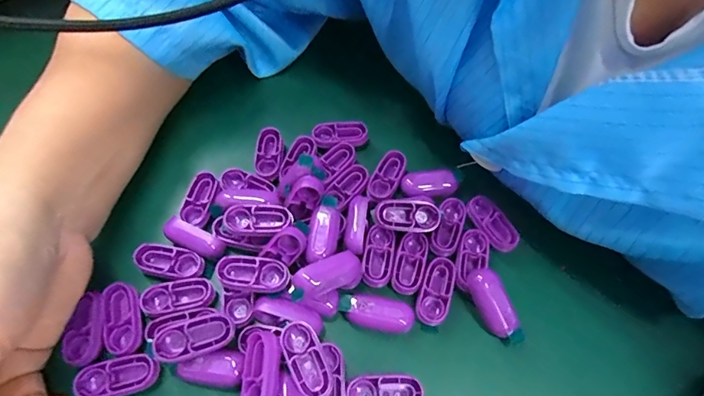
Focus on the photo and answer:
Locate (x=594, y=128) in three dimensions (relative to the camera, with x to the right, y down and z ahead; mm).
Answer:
(91, -26, 160)

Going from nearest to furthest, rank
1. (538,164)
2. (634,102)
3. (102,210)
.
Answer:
(634,102)
(538,164)
(102,210)

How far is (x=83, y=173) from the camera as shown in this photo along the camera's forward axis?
0.628 ft

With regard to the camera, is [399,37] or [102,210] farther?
[399,37]

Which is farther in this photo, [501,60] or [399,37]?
[399,37]

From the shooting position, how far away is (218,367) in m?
0.189

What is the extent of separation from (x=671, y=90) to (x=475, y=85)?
83mm

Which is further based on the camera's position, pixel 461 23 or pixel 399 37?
pixel 399 37

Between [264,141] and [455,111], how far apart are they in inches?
4.38

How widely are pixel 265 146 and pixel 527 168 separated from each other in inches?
5.76

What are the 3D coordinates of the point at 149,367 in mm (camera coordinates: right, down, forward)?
(-91, 76, 190)

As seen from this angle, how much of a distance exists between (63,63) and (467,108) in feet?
0.670

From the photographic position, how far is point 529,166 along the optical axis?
18.6 centimetres

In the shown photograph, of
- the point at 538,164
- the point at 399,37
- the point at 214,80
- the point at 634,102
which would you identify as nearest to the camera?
the point at 634,102

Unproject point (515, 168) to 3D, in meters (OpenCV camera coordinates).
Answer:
(0.074, -0.013, 0.194)

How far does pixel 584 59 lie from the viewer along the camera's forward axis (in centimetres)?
17.9

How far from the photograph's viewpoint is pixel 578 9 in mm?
171

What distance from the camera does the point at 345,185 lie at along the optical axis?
24.4 cm

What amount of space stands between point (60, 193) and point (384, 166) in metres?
0.158

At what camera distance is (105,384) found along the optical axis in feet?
0.608

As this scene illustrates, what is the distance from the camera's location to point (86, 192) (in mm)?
192

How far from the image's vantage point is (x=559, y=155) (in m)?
0.173

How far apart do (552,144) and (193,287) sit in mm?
176
